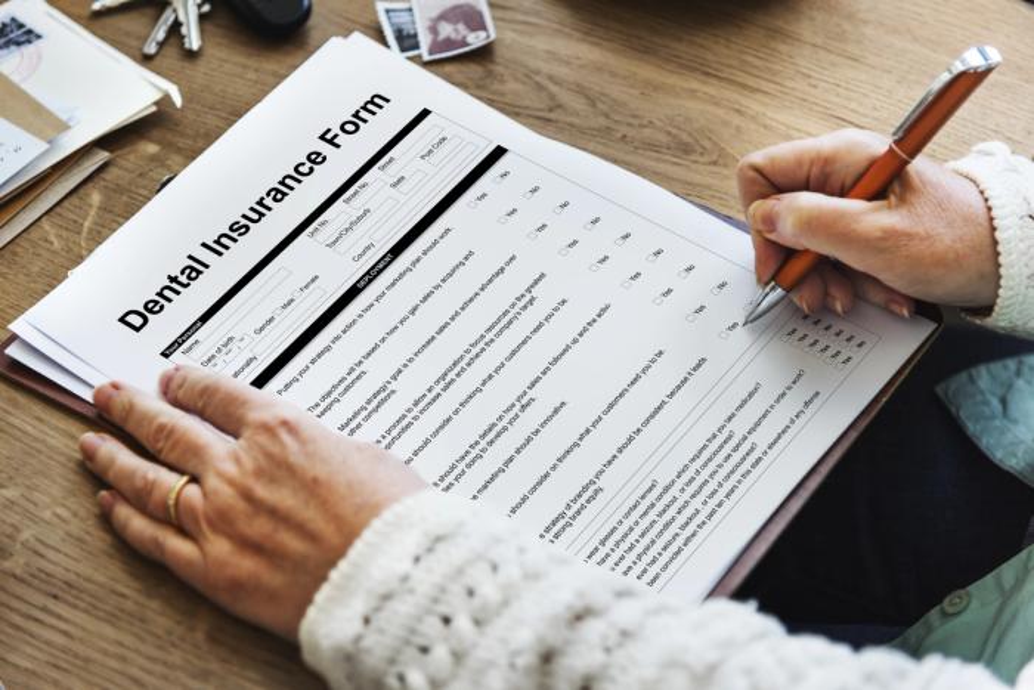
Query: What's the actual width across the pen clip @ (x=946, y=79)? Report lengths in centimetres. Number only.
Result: 0.4
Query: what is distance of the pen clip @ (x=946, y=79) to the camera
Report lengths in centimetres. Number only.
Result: 52.3
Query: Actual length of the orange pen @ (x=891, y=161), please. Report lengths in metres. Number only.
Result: 0.124
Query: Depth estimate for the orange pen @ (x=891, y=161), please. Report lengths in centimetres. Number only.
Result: 55.5
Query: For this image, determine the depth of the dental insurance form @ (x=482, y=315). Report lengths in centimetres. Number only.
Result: 56.5
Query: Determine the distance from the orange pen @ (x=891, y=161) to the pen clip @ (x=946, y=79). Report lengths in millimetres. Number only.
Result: 41
